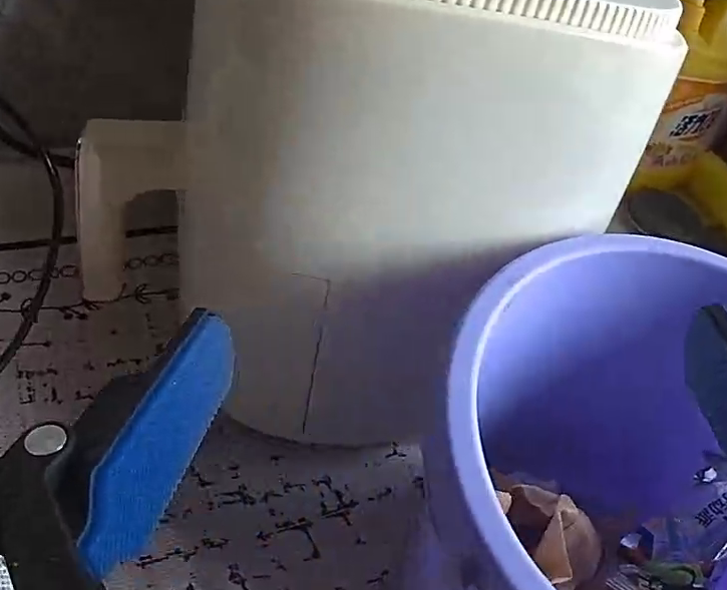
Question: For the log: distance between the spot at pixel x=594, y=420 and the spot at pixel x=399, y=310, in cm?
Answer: Approximately 12.5 centimeters.

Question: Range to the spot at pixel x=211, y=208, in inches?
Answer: Approximately 9.4 inches.

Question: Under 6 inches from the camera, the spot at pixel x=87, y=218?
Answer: Nope.

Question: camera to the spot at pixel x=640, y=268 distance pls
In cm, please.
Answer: Approximately 23.7 centimeters.

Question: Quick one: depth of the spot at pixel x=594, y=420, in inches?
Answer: Approximately 11.5 inches.

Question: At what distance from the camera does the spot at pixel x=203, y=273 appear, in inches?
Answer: Approximately 10.6 inches.

